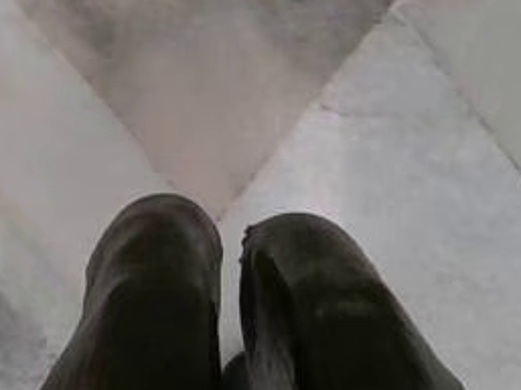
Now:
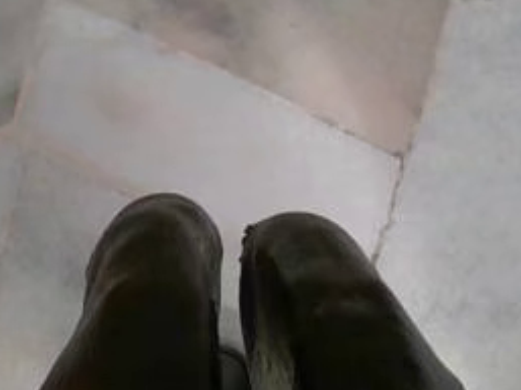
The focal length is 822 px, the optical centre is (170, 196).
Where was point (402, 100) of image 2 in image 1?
[230, 174]
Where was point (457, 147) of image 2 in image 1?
hidden
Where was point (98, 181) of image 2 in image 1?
out of view
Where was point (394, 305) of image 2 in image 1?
on the gripper
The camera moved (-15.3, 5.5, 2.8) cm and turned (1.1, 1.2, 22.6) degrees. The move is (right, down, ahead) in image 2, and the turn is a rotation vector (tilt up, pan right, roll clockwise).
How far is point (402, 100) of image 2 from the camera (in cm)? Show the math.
In image 1: (230, 174)
Lens distortion: small
With the camera's turn undone = (230, 174) rotated by (-1.1, -1.2, -22.6) degrees = (203, 171)
Shift in x = 203 - 402 = -199 px
Pixels from centre = 203 - 170 = 33 px
Depth = (focal length · move right - pixels from centre · move ahead) / shift = (822 · (-15.3) - 33 · 2.8) / (-199) = (-12576.6 - 92.4) / (-199) = -12669 / (-199) = 63.7 cm
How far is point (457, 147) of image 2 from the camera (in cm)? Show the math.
In image 1: hidden, so can't triangulate
Depth ≈ 62.9 cm
